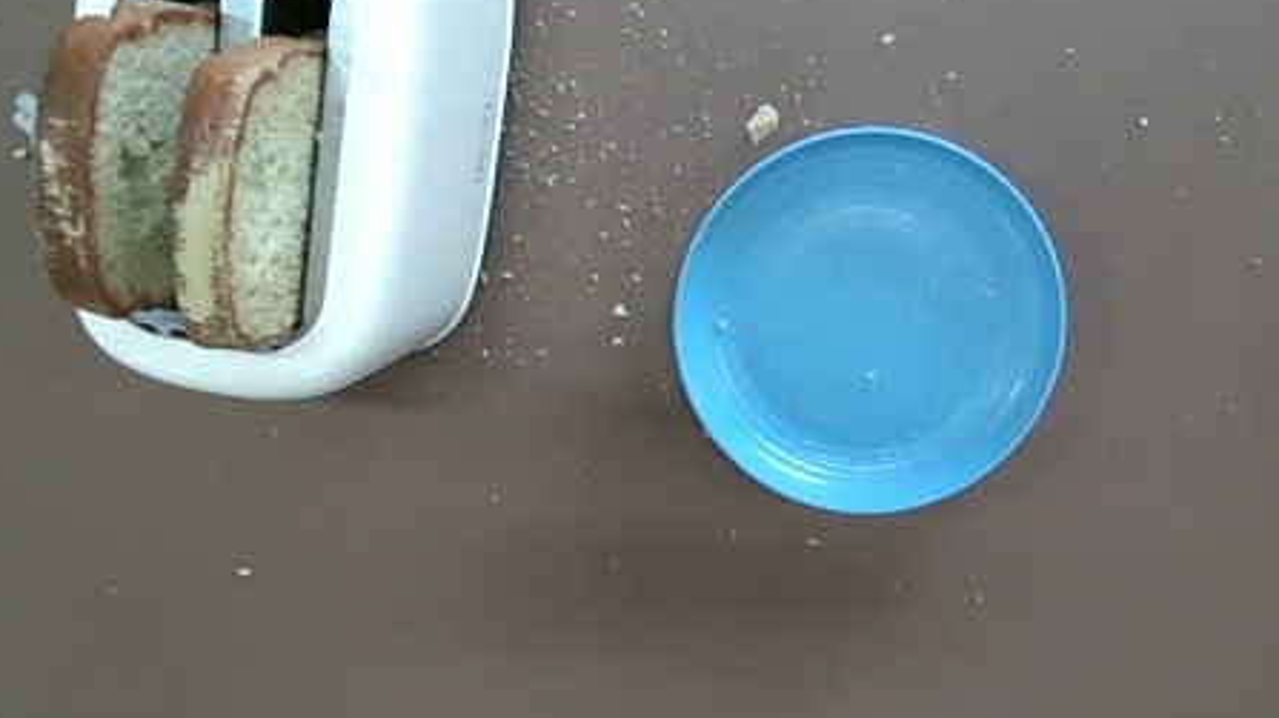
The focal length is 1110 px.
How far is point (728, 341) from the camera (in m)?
0.582
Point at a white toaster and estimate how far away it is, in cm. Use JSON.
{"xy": [422, 18], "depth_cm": 41.9}
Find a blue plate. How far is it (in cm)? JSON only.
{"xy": [871, 318], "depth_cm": 57.8}
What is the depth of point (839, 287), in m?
0.575
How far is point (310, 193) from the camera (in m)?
0.424
